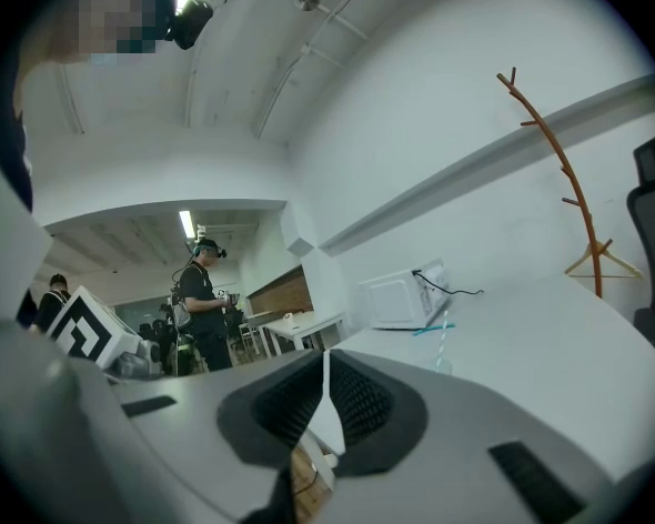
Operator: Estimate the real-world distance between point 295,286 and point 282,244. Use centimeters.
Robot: 77.6 cm.
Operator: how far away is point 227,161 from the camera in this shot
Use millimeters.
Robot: 1573 mm.
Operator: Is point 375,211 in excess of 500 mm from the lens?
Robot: Yes.
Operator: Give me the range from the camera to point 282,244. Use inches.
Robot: 110.4 in.
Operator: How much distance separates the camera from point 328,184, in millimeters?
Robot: 1599 mm.
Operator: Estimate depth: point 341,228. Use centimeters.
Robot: 154.4 cm.
